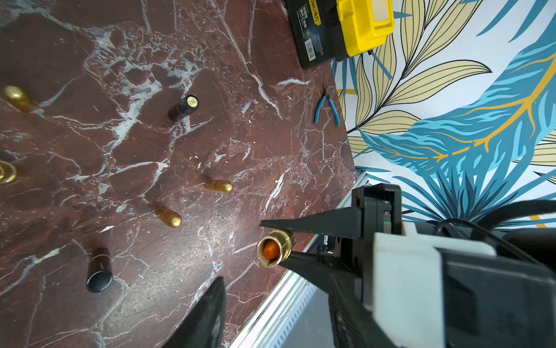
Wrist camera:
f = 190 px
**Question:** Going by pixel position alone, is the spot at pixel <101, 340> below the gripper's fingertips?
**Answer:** yes

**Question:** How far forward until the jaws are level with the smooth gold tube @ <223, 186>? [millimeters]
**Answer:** 192 mm

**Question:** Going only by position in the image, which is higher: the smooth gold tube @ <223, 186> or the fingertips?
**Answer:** the smooth gold tube @ <223, 186>

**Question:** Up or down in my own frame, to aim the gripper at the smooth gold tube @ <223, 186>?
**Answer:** down

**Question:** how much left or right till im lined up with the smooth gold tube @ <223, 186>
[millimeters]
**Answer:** left by 82 mm

